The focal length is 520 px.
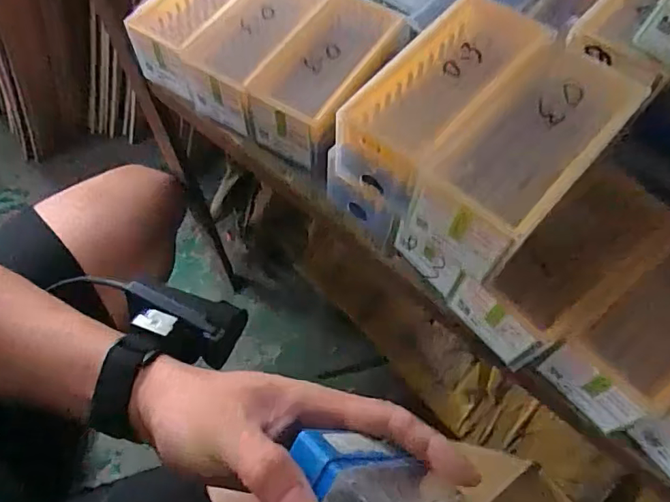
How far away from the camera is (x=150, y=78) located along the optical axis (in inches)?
16.93

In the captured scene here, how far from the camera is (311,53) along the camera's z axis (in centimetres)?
37.9

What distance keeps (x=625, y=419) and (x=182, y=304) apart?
0.26 m

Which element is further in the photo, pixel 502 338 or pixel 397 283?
pixel 397 283

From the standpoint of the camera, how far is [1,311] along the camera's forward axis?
0.29 m

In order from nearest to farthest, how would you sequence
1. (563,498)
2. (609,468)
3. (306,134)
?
(306,134)
(563,498)
(609,468)

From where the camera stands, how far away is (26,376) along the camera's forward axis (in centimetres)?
29.1

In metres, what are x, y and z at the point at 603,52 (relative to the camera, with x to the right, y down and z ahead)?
(0.144, -0.107, 0.303)

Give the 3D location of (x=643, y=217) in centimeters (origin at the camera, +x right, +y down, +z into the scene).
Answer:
(18.2, -1.9, 32.8)

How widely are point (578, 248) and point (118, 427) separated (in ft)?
0.96

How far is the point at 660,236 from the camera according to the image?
0.32 m

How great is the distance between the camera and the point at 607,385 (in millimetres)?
284

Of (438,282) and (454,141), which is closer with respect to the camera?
(454,141)

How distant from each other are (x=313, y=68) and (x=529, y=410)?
45.7 cm

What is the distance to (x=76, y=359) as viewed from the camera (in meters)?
0.28

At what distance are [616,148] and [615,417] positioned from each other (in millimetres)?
162

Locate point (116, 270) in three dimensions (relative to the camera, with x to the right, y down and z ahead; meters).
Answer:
(-0.257, 0.023, 0.587)

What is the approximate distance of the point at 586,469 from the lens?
572 mm

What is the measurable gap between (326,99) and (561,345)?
21.3cm

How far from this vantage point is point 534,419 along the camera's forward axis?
23.73 inches

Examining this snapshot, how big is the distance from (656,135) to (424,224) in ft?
0.50

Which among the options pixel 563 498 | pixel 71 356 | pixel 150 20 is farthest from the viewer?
pixel 563 498

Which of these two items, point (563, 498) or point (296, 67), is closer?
point (296, 67)
